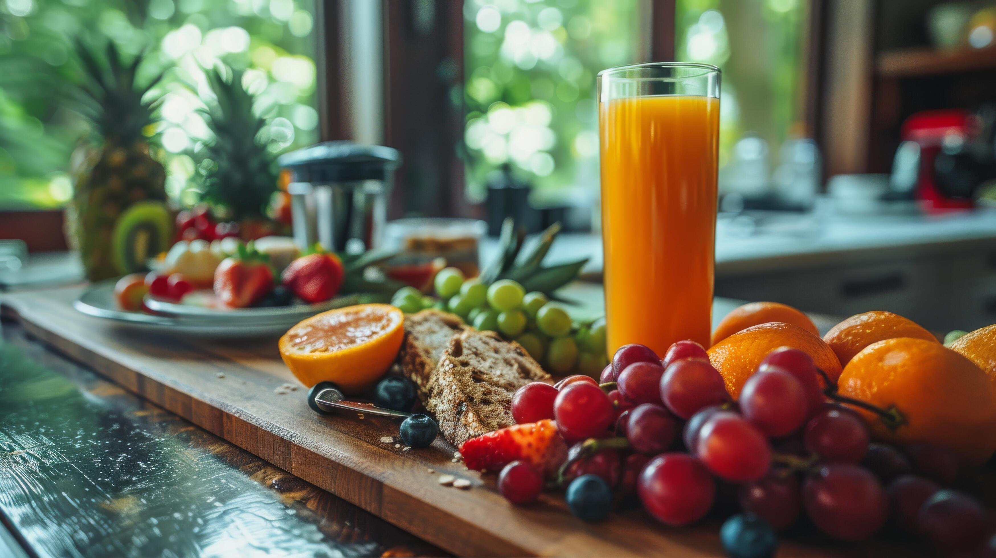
Does the camera see the spot at 298,22 from a shorter distance than the seeded bread slice seen at 479,384? True or false? False
checking depth order, the halved orange seen at 345,346 or the white plate seen at 172,325 nearer the camera? The halved orange
What's the extra depth of the pineapple seen at 110,157 beyond the whole orange seen at 759,346? Approx. 0.53 m
Q: distance between the white plate seen at 172,325 and the seeded bread slice seen at 479,384? Approx. 0.29 m
Work out how far the halved orange seen at 345,346 is from the pineapple seen at 110,157. Approx. 0.59 m
Now find how far the spot at 44,137 is from the whole orange seen at 759,346. Approx. 1.05 m
How far back from the lens is the spot at 44,137? Approx. 1.13 m
